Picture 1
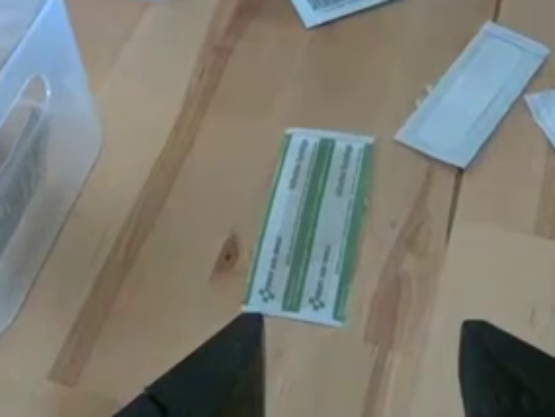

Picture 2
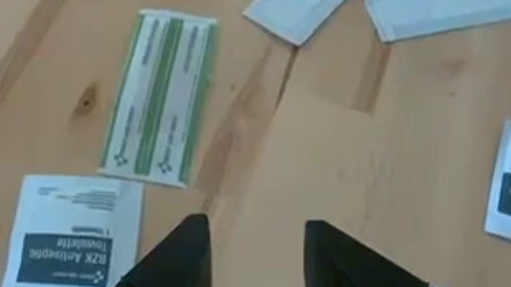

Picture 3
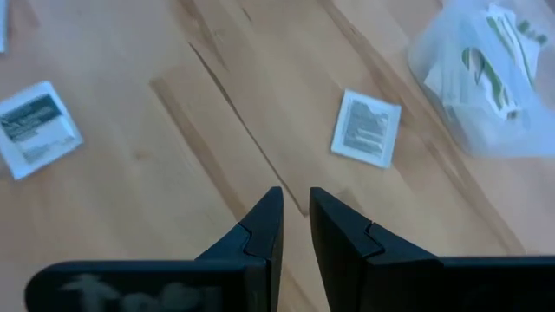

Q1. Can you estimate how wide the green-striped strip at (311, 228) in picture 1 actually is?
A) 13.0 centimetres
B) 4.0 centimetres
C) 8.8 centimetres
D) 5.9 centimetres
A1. B) 4.0 centimetres

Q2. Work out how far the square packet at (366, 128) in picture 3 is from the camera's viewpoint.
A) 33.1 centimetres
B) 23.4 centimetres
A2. B) 23.4 centimetres

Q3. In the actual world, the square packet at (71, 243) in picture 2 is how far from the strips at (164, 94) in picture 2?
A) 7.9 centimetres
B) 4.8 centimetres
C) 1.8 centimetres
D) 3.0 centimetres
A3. A) 7.9 centimetres

